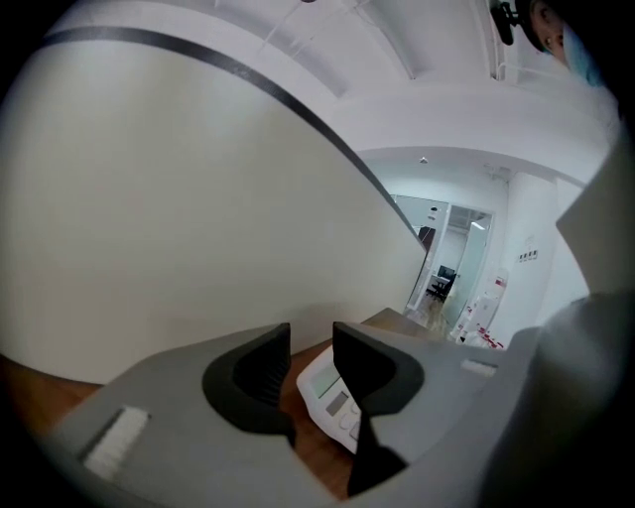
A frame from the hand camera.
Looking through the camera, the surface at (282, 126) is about 0.091 m away.
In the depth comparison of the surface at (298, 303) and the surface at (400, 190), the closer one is the surface at (298, 303).
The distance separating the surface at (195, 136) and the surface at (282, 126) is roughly 0.061 m.
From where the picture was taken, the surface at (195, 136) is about 0.060 m away.
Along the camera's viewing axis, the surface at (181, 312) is 0.082 m out.
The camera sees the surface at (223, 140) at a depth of 0.072 m.
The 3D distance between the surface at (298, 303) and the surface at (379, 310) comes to 0.327 m.
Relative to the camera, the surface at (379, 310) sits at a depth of 0.393 m.
